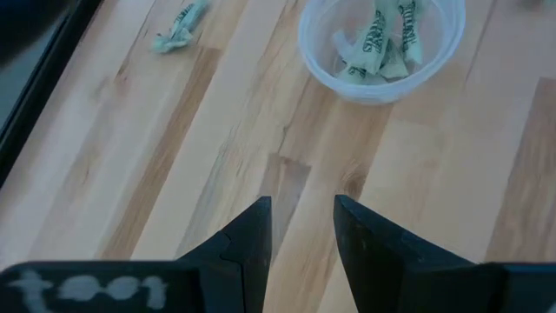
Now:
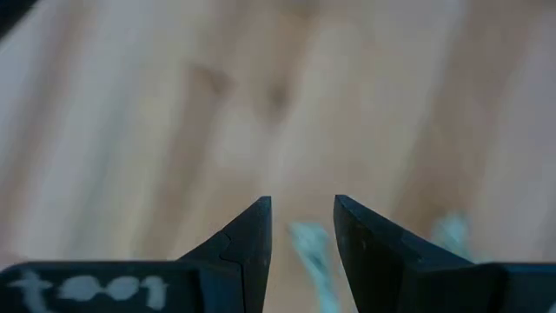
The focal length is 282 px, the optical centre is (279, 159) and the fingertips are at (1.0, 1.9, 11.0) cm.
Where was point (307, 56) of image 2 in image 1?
[377, 154]
